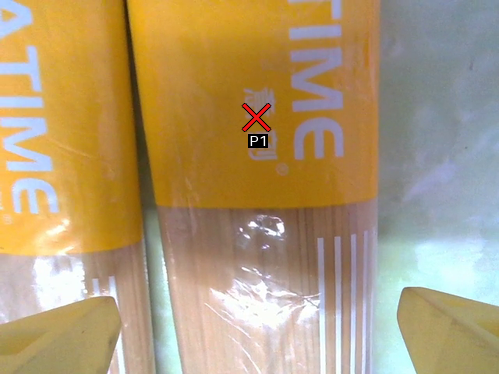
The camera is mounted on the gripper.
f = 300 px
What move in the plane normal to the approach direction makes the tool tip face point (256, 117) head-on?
left: 0 mm, then up: 53 mm

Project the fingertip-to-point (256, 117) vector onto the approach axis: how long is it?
24 mm

